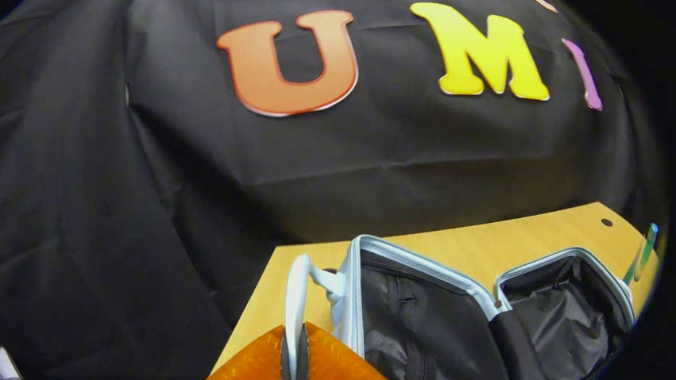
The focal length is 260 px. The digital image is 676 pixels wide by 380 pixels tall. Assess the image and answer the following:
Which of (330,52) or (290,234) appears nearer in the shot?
(330,52)

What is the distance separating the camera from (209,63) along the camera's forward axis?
471mm

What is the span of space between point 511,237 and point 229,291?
725 millimetres

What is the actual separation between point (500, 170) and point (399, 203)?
273 mm

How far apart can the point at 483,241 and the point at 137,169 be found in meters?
0.807

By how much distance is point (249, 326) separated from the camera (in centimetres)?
29.8

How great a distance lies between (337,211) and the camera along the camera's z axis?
1.823 ft

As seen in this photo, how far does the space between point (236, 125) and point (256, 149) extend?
0.251 ft

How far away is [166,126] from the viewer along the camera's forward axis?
0.477m

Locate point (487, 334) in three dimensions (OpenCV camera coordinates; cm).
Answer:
(18.6, 17.8, 21.5)

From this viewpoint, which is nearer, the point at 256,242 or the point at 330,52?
the point at 330,52

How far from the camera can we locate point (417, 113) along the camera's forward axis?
49.1cm

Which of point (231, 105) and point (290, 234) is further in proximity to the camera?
point (290, 234)

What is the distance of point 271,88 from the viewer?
48.8 centimetres

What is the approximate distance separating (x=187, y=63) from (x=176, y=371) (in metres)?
0.926

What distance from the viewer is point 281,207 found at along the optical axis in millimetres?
552

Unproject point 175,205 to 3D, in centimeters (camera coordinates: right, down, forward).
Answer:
(-38.1, 3.1, 51.1)

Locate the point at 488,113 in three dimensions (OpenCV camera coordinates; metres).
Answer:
(0.342, -0.202, 0.476)

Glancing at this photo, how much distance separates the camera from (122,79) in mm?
426

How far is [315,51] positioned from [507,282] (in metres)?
0.595

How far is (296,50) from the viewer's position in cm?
46.7
